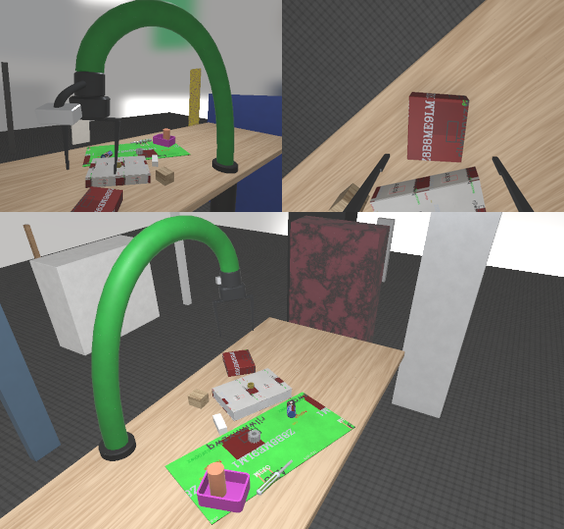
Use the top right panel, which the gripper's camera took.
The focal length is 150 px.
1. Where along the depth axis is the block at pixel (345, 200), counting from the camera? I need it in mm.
Its depth is about 311 mm.
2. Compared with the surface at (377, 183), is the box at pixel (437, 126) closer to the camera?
Yes
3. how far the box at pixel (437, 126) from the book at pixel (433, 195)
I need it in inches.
Around 5.4 in.
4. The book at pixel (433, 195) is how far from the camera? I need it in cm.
The camera is 29.4 cm from the book at pixel (433, 195).
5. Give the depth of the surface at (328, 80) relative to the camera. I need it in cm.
It's 107.3 cm away.
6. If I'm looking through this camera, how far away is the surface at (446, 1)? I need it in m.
I'd estimate 0.834 m.
